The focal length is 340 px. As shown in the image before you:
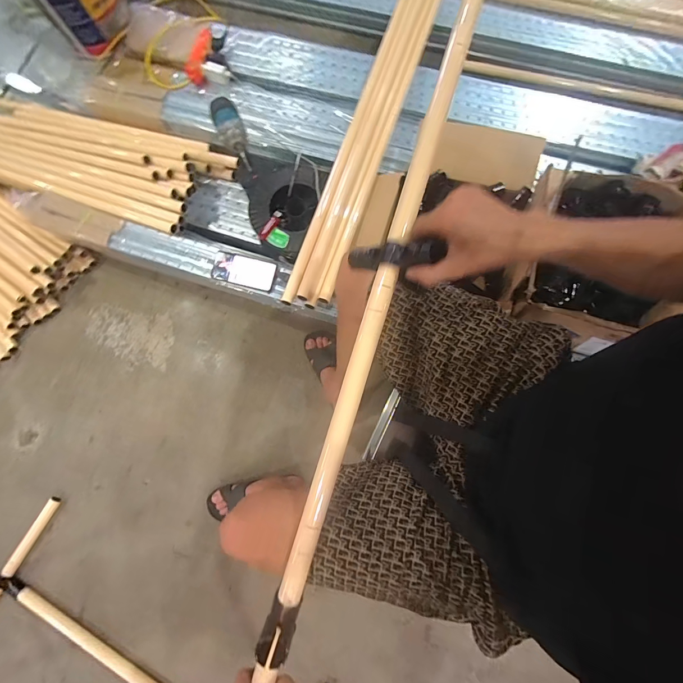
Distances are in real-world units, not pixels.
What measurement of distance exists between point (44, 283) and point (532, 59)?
1.642 m

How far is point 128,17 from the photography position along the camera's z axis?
1.120 m

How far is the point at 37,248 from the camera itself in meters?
0.971

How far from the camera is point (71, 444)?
943mm

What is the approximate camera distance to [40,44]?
118.0 centimetres

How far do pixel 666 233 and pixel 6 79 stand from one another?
1.796 metres

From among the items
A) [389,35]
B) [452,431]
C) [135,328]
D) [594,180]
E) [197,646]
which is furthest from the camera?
[389,35]

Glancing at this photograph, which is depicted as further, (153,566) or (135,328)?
(135,328)

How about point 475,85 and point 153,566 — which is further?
point 475,85

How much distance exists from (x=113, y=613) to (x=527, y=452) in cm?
106.2

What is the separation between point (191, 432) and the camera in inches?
36.33

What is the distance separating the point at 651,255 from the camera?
13.44 inches

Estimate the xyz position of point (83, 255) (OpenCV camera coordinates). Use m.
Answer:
(-0.774, -0.259, 1.024)

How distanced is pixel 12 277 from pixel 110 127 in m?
0.513

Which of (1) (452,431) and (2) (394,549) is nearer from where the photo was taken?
(2) (394,549)

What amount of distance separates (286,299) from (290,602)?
1.775 feet

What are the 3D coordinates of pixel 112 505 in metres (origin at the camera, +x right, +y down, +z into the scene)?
(-0.616, 0.442, 0.918)

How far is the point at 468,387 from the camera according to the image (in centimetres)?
48.0

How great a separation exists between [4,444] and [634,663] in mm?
1356

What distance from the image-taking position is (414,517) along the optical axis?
434 millimetres

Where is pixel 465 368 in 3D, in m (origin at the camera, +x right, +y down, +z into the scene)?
(0.177, 0.039, 0.485)

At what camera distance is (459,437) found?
18.32 inches

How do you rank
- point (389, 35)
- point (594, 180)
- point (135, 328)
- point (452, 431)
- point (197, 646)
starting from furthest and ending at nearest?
point (389, 35)
point (135, 328)
point (197, 646)
point (594, 180)
point (452, 431)
